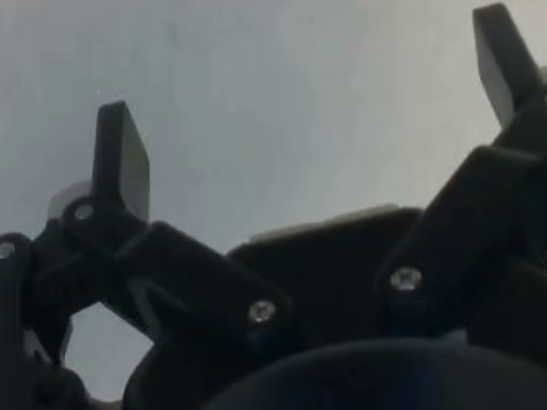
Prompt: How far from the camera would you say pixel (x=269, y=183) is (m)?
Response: I'd say 0.42 meters.

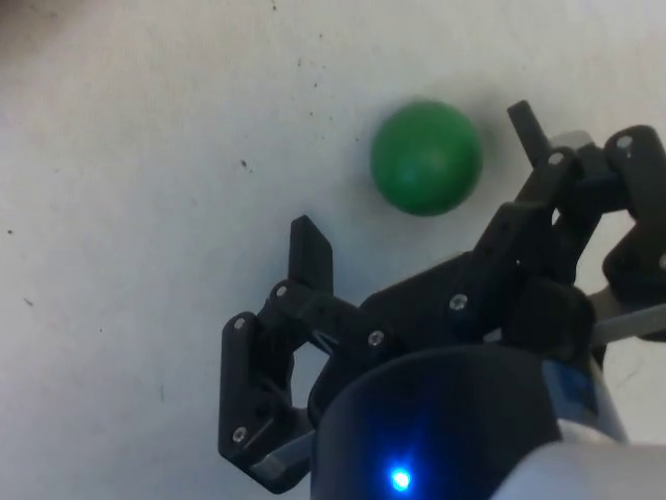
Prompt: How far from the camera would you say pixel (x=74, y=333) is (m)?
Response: I'd say 0.32 meters.

